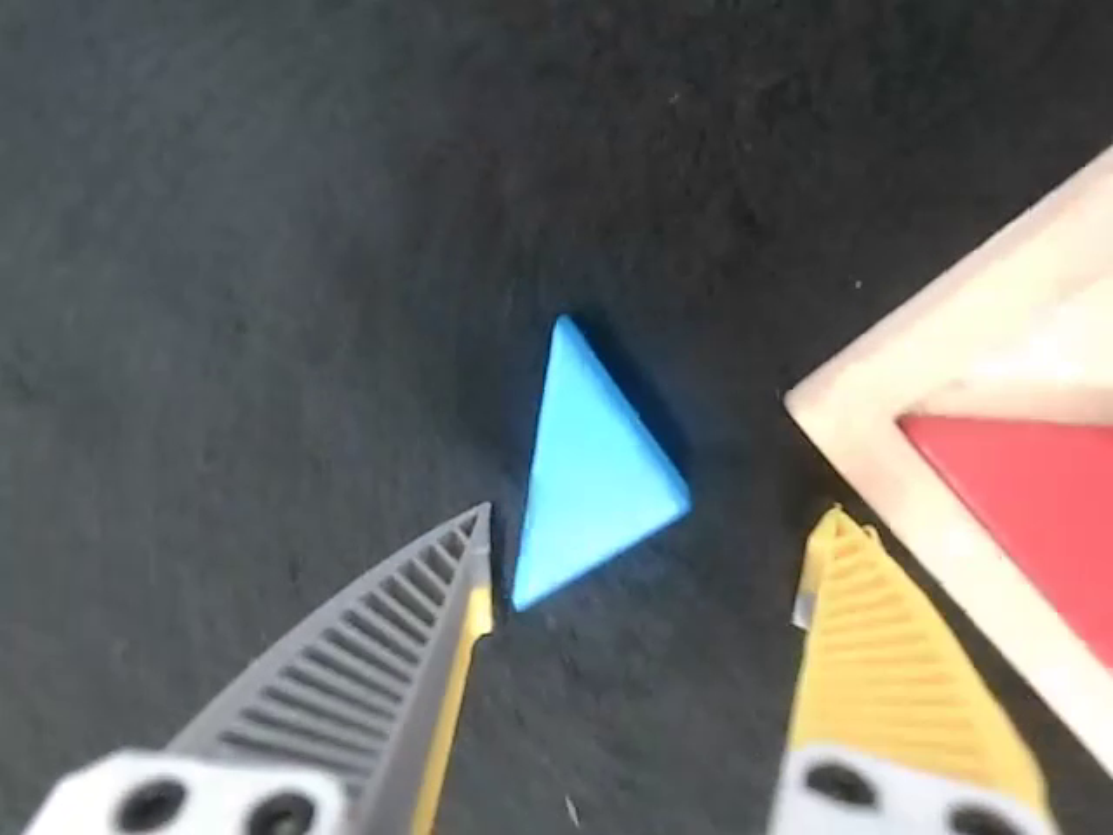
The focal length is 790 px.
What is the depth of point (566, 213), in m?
0.11
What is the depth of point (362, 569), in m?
0.14
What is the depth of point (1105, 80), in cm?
9.6
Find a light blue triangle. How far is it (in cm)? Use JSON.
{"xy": [592, 468], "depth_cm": 11.2}
